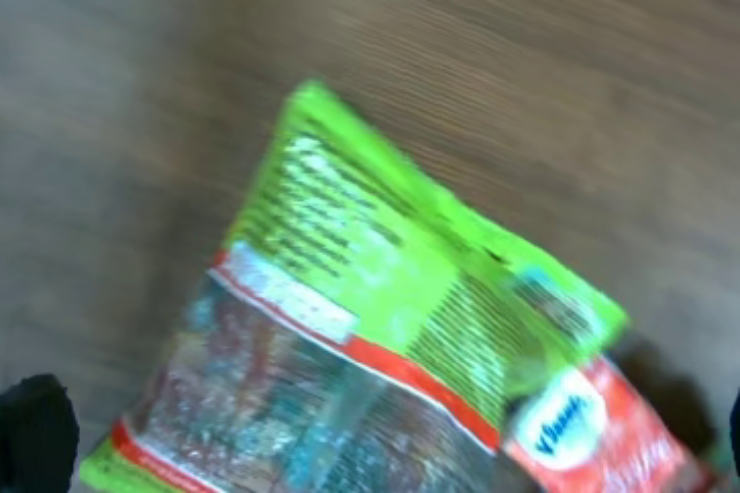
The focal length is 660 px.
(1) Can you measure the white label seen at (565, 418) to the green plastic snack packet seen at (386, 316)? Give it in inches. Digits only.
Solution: 3.2
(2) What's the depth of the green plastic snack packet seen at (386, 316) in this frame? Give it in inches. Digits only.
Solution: 8.6
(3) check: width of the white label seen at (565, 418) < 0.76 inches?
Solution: nope
